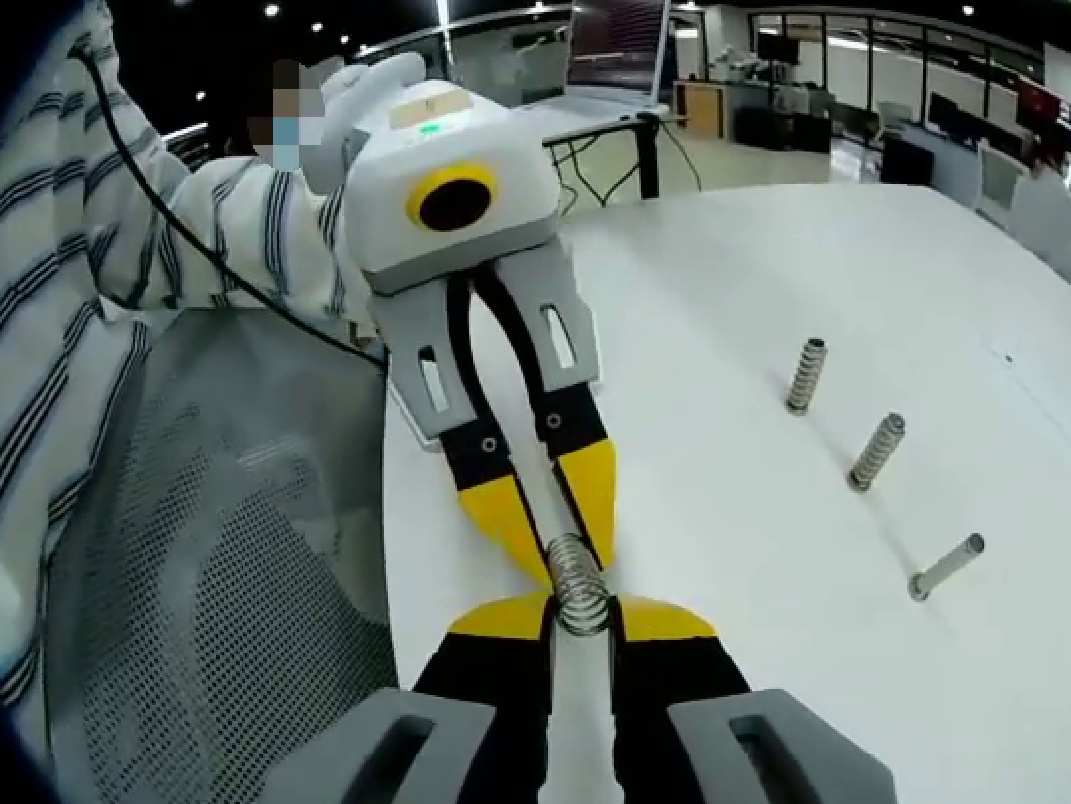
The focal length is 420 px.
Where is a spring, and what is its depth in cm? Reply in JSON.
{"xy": [583, 593], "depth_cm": 11.6}
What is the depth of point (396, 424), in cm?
30.4
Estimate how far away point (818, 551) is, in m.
0.194
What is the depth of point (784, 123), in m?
3.482
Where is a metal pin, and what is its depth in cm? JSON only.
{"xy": [889, 430], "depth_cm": 17.6}
